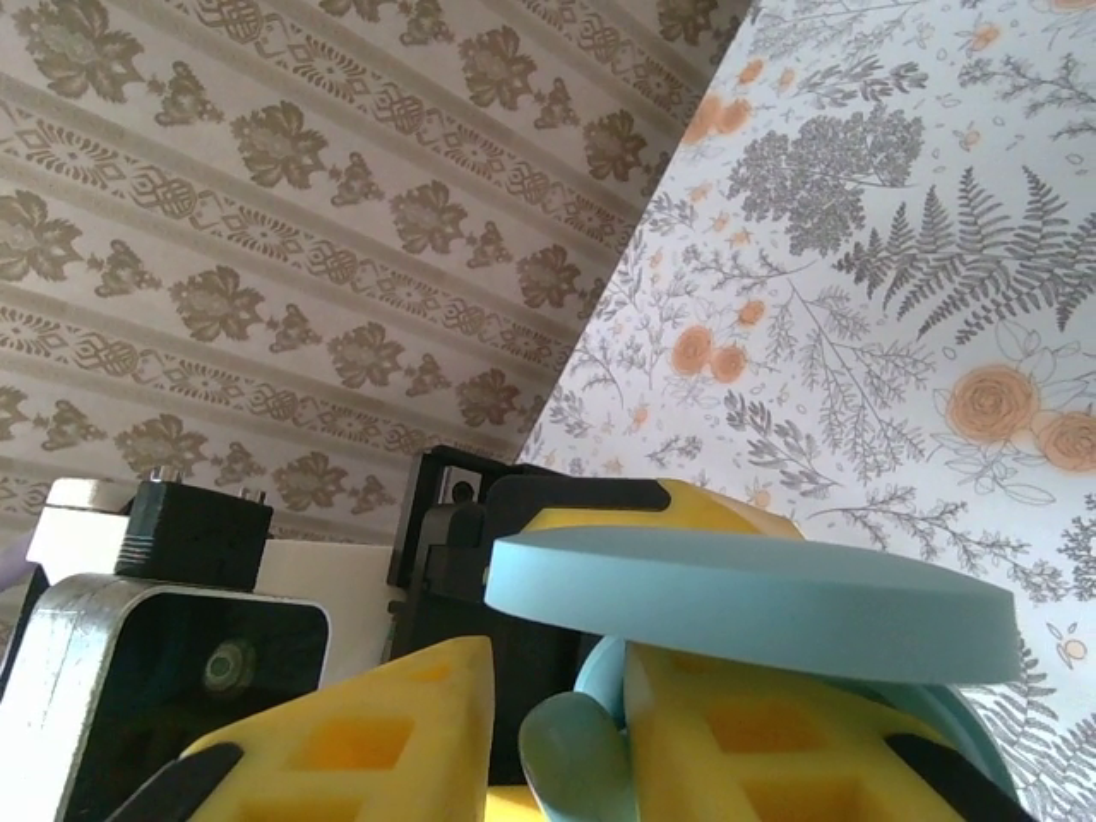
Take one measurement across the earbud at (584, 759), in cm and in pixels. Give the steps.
True span ≈ 1.4 cm
Edge pixels: (522, 770), (627, 753)
Span in the image = √((627 − 522)² + (770 − 753)²) = 106 px
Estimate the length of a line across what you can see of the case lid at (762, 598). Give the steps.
True span ≈ 5.3 cm
Edge pixels: (492, 555), (1020, 641)
Span in the image = √((1020 − 492)² + (641 − 555)²) = 535 px
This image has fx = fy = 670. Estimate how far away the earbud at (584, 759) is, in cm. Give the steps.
Distance from the camera = focal length × true span ÷ span in the image = 670 × 1.4 ÷ 106 = 8.8 cm
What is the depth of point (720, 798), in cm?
5.4
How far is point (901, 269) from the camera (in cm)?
39.1
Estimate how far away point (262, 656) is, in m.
0.111
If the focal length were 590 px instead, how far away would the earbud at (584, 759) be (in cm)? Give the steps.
Distance from the camera = focal length × true span ÷ span in the image = 590 × 1.4 ÷ 106 = 7.8 cm
